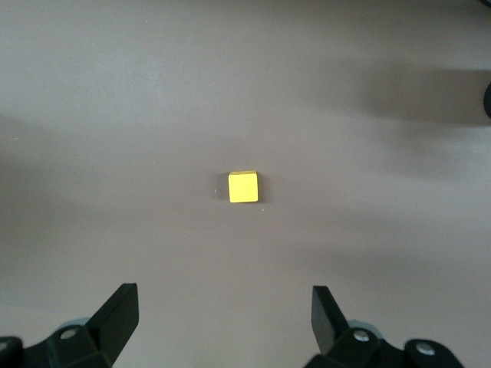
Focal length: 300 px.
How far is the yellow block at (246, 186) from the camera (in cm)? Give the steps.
True size ≈ 5.3 cm
Opposite edges: (228, 187), (259, 186)
Size in pixels = √((259 - 228)² + (187 - 186)²) = 31 px
Distance from the camera = focal length × true size / size in pixels = 300 × 5.3 / 31 = 51.3 cm
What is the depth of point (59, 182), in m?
0.586
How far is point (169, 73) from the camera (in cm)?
54.0
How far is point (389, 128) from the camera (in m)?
0.530
